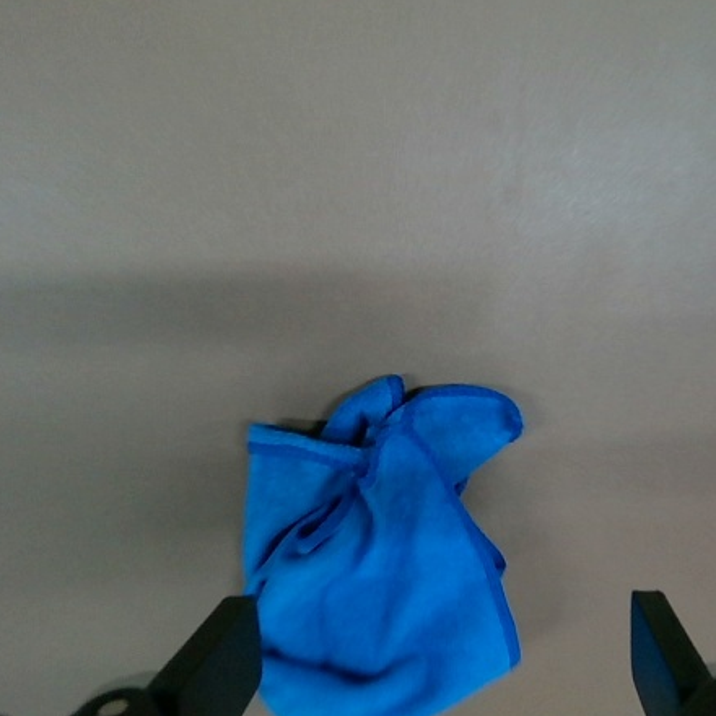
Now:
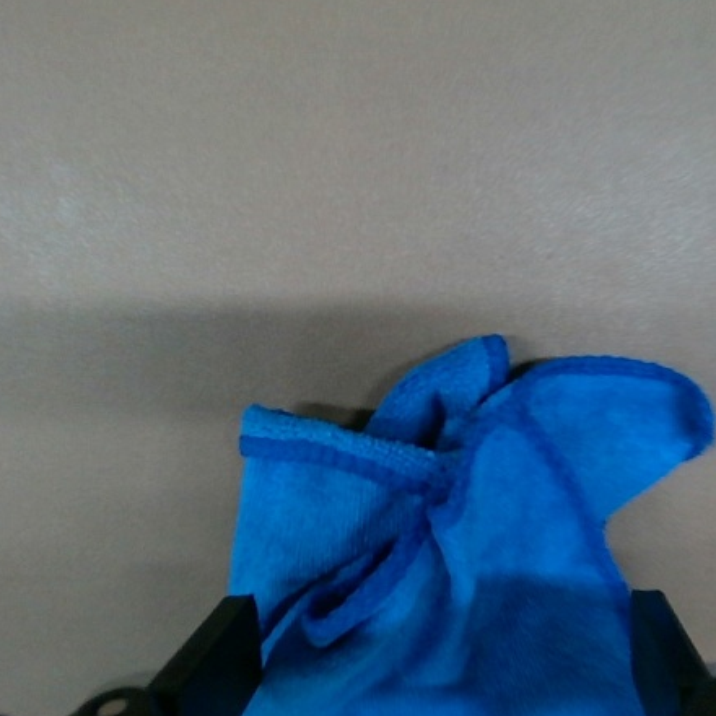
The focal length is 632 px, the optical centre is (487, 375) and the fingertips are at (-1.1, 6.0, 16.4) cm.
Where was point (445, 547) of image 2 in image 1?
[367, 498]
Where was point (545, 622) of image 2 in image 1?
[428, 537]
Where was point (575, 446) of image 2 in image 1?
[443, 438]
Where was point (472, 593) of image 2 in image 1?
[386, 522]
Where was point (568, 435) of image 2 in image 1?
[439, 432]
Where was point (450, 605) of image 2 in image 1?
[374, 529]
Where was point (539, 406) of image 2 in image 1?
[421, 415]
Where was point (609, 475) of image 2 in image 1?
[464, 453]
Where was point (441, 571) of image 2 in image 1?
[367, 511]
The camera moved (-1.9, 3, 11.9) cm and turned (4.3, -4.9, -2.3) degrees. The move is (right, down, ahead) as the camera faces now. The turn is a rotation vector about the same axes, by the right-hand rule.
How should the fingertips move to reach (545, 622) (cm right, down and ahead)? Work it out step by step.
Match in image 1: (428, 537)
Lens distortion: small
Without the rotation = (428, 537) rotated by (-4.3, 4.9, 2.3) degrees = (474, 586)
Shift in x = 474 − 545 = -71 px
Pixels from centre = 474 − 487 = -13 px
Depth = (focal length × move right − pixels from centre × move ahead) ÷ shift = (632 × (-1.9) − (-13) × 11.9) ÷ (-71) = (-1200.8 − (-154.7)) ÷ (-71) = -1046.1 ÷ (-71) = 14.7 cm
Right of the camera = (x − centre x) × depth ÷ focal length = (545 − 487) × 14.7 ÷ 632 = 1.3 cm
Down from the camera = (y − centre y) × depth ÷ focal length = (622 − 375) × 14.7 ÷ 632 = 5.7 cm
From the fingertips = (right, down, depth) − fingertips = (1.3, 5.7, 14.7) − (-1.1, 6.0, 16.4) = (2.4, -0.3, -1.7) cm
Would the fingertips close on that exact spot? maybe
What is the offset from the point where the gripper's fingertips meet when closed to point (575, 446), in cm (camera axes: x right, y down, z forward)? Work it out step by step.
Match in image 1: (443, 438)
Lens distortion: small
Without the rotation = (443, 438) rotated by (-4.3, 4.9, 2.3) degrees = (493, 485)
Shift in x = 493 − 575 = -82 px
Pixels from centre = 493 − 487 = 6 px
Depth = (focal length × move right − pixels from centre × move ahead) ÷ shift = (632 × (-1.9) − 6 × 11.9) ÷ (-82) = (-1200.8 − 71.4) ÷ (-82) = -1272.2 ÷ (-82) = 15.5 cm
Right of the camera = (x − centre x) × depth ÷ focal length = (575 − 487) × 15.5 ÷ 632 = 2.2 cm
Down from the camera = (y − centre y) × depth ÷ focal length = (446 − 375) × 15.5 ÷ 632 = 1.7 cm
From the fingertips = (right, down, depth) − fingertips = (2.2, 1.7, 15.5) − (-1.1, 6.0, 16.4) = (3.3, -4.3, -0.9) cm
Would the fingertips close on that exact spot? no
